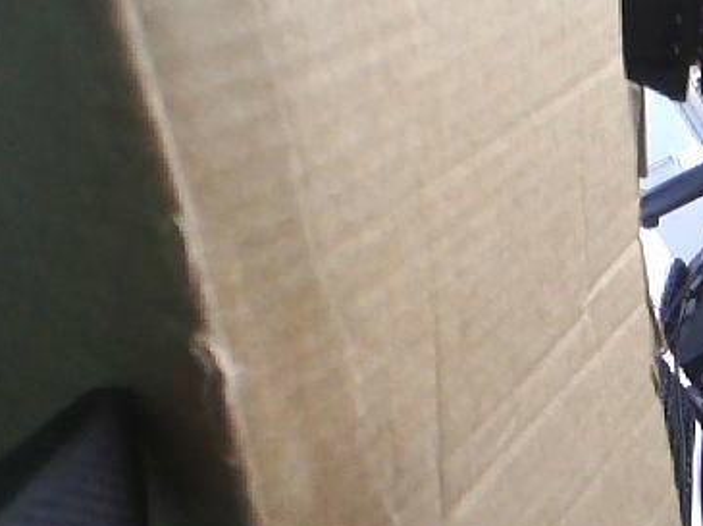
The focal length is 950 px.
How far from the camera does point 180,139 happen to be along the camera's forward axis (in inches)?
4.04

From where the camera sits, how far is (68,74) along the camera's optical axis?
0.342 ft

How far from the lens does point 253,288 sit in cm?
11.3

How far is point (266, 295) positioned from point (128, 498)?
28mm

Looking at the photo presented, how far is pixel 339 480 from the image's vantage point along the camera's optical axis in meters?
0.128

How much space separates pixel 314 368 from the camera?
0.122 m

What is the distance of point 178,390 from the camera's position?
115mm

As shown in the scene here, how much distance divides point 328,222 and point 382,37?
26 mm

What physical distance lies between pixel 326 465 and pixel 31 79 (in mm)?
59

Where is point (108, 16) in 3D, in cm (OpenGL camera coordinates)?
(-2.4, 2.5, -9.7)

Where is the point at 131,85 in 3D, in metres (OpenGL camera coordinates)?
(-0.023, 0.018, -0.099)

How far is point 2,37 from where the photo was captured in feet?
0.361

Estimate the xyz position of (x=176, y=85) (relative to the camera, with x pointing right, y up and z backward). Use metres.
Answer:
(-0.019, 0.019, -0.101)

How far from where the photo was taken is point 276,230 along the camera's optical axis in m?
0.114

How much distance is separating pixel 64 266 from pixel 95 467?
0.028 metres

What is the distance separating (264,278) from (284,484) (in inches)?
1.03

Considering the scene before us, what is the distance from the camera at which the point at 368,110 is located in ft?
0.407
